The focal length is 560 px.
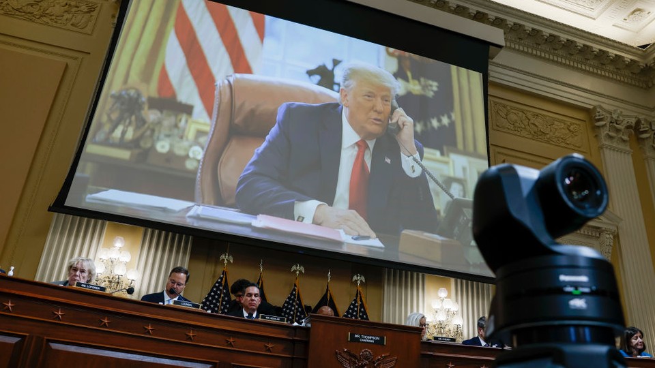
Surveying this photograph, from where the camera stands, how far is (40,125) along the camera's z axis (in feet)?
21.3

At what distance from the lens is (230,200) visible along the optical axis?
6.11 meters

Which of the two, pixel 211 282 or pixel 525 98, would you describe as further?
pixel 525 98

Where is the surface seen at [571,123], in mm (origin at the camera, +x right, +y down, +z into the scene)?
(4125, -1033, 9406)

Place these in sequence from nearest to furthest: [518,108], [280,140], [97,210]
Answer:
[97,210], [280,140], [518,108]

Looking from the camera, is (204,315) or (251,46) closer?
(204,315)

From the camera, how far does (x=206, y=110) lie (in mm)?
6488

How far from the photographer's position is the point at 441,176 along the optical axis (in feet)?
23.5

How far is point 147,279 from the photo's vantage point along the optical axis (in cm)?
612

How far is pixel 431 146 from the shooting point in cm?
733

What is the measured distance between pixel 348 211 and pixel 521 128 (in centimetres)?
398

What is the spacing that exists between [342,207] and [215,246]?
61.3 inches

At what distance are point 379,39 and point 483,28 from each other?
1776mm

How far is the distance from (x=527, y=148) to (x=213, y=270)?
5.24 meters

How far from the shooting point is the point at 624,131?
9398 millimetres

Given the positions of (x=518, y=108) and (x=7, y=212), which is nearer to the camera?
(x=7, y=212)

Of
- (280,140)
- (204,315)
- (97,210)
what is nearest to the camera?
(204,315)

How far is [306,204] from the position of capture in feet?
20.7

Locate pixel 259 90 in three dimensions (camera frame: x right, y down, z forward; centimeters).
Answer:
(-83, -113, 678)

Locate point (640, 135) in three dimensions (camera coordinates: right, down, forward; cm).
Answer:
(542, -83, 964)

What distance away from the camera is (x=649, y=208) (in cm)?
913

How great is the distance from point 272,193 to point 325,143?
1.00 metres

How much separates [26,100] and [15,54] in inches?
26.1
